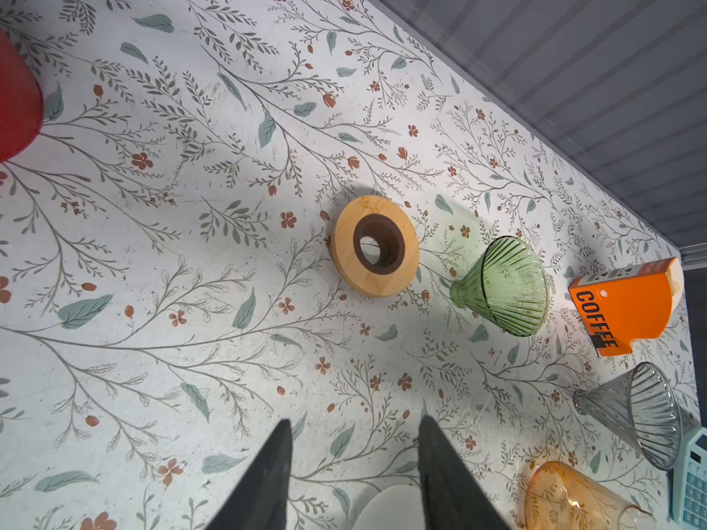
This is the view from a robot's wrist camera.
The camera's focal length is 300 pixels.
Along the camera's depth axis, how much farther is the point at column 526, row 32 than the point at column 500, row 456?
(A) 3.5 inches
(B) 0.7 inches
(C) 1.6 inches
(A)
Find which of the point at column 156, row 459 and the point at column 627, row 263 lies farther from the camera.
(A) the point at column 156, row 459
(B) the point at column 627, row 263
(B)
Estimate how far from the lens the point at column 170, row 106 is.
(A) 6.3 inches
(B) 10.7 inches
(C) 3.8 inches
(B)
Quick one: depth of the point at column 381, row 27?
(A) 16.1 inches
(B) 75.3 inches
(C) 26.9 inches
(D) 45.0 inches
(A)
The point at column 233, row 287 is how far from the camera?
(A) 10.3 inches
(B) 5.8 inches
(A)
